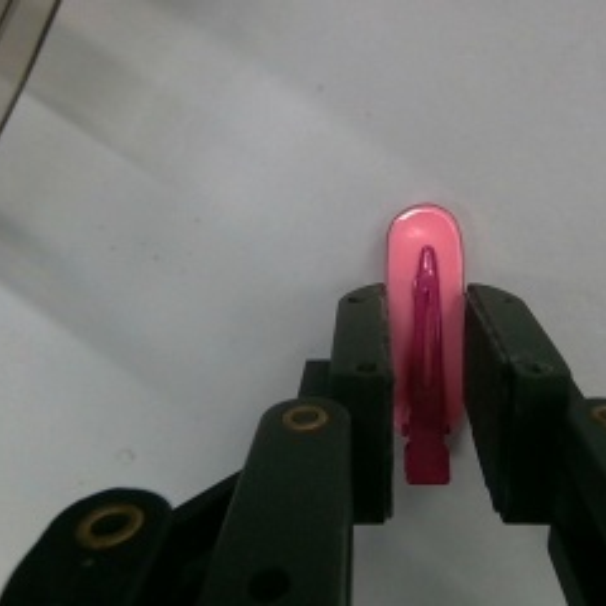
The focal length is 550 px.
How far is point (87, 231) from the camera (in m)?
0.115
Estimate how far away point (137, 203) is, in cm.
11.4
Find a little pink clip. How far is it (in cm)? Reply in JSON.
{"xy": [425, 284], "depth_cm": 9.0}
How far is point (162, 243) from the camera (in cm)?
11.4
